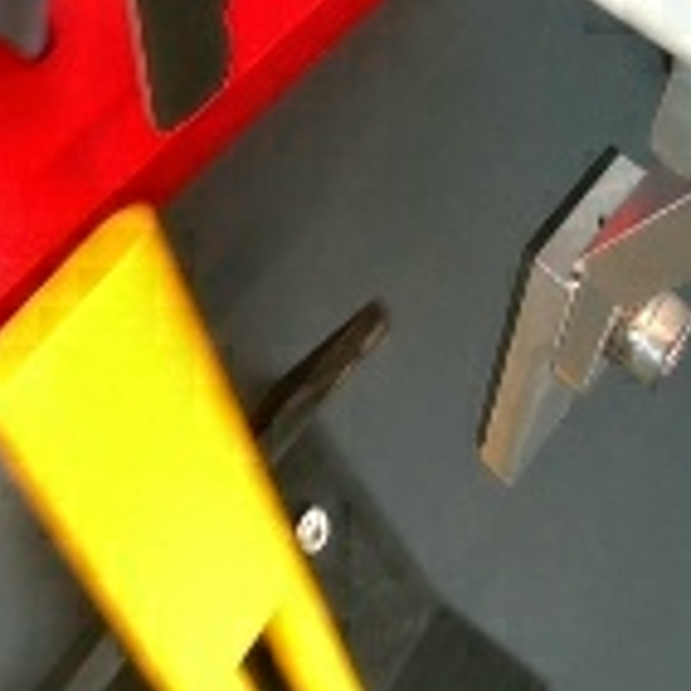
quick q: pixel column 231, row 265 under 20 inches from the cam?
Yes

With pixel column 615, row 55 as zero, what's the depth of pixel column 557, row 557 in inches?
About -2 inches

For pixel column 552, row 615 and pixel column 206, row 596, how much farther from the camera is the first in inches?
About 5 inches

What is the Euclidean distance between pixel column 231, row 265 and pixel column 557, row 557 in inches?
About 6 inches

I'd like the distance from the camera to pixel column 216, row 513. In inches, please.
About 6 inches

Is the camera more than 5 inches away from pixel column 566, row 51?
Yes

